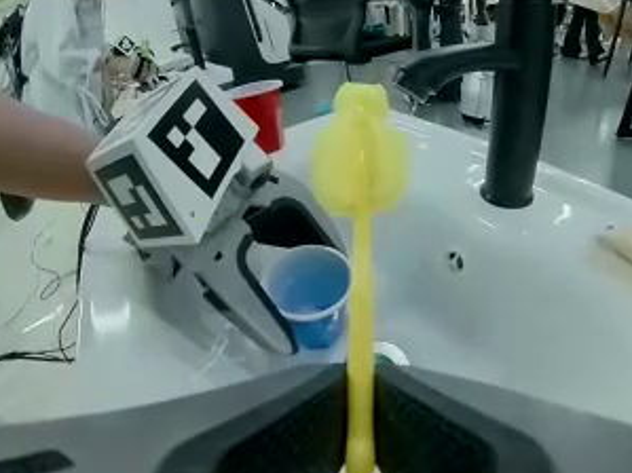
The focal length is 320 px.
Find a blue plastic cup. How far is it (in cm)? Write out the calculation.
Location: (309, 279)
Edge pixels: (307, 246), (307, 347)
Size in pixels = 347 − 246 = 101 px
True size ≈ 8.2 cm
Depth = focal length × true size / size in pixels = 320 × 8.2 / 101 = 26.0 cm
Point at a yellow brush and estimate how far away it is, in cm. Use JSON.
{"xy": [360, 163], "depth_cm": 12.7}
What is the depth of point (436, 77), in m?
0.17
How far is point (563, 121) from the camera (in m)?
1.57
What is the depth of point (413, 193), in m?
0.29
